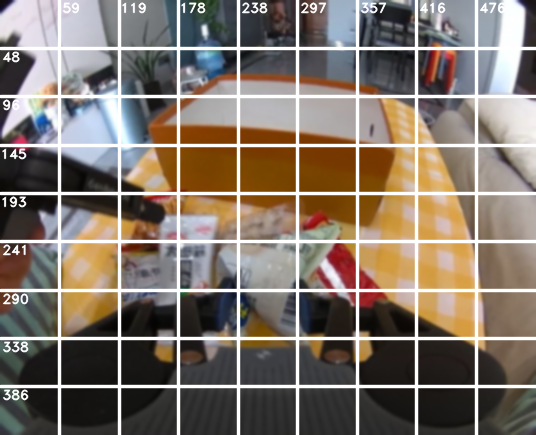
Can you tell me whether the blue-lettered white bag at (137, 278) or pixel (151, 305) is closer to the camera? Should be pixel (151, 305).
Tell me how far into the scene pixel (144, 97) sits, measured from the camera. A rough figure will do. Pixel (144, 97) sits about 145 cm away.
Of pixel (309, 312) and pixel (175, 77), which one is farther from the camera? I'd go with pixel (175, 77).
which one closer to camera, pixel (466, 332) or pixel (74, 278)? The closer one is pixel (466, 332).
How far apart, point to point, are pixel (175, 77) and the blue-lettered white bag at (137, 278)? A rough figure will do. My estimate is 201 cm.
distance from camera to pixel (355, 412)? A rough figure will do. Around 4 cm.
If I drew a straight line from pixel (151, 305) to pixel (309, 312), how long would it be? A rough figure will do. Approximately 6 cm.
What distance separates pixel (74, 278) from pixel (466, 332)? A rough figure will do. 48 cm
